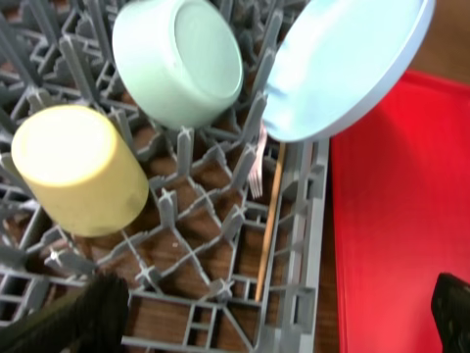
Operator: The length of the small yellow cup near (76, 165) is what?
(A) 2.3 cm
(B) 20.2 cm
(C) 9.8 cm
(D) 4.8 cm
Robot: C
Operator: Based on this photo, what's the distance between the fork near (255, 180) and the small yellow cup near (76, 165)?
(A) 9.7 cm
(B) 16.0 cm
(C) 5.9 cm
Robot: B
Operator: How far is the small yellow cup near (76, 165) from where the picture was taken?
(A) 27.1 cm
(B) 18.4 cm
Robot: B
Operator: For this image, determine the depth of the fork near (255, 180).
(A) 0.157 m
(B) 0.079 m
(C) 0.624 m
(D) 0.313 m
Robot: D
